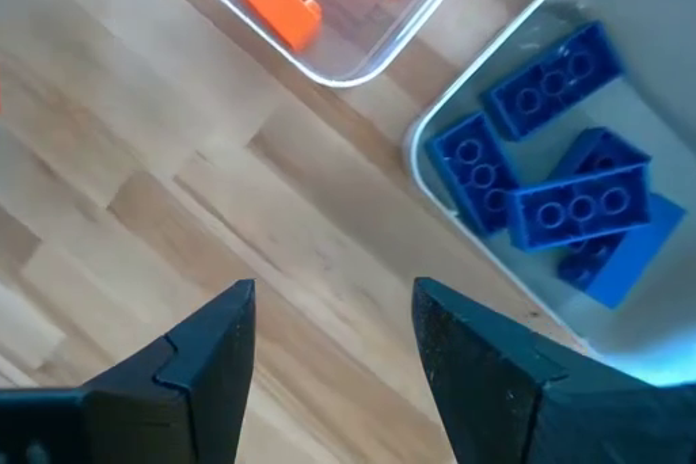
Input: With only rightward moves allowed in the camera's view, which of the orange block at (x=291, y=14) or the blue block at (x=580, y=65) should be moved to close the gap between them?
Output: The orange block.
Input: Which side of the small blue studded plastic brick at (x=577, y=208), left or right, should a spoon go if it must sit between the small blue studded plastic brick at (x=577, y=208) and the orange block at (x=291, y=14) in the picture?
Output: Left.
